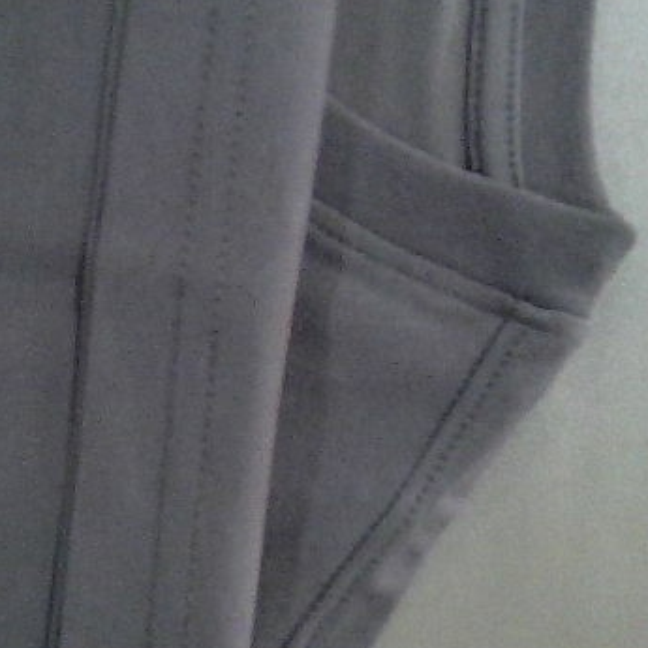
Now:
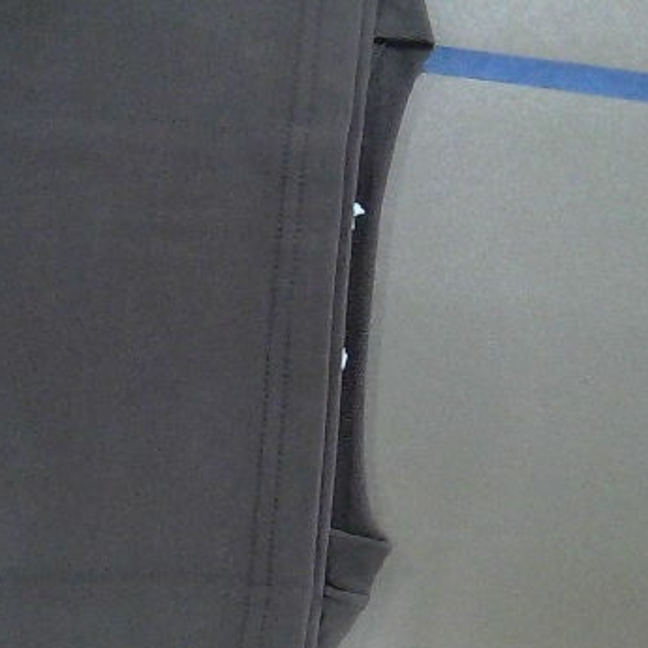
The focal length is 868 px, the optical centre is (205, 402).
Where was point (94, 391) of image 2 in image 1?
out of view
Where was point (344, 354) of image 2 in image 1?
out of view
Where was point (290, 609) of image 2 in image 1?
[456, 340]
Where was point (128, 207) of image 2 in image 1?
out of view
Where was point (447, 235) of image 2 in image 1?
out of view
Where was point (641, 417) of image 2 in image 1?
out of view
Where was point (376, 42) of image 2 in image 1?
out of view
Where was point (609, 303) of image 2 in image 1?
out of view
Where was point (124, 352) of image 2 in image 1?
out of view
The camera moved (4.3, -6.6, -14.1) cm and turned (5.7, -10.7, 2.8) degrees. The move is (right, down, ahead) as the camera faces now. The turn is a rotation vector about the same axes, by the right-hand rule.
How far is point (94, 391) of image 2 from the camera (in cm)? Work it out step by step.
Same point in image 1: out of view, so can't triangulate
Depth by eye ≈ 29.2 cm
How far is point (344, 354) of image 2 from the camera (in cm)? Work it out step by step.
Same point in image 1: out of view, so can't triangulate
Depth by eye ≈ 28.9 cm
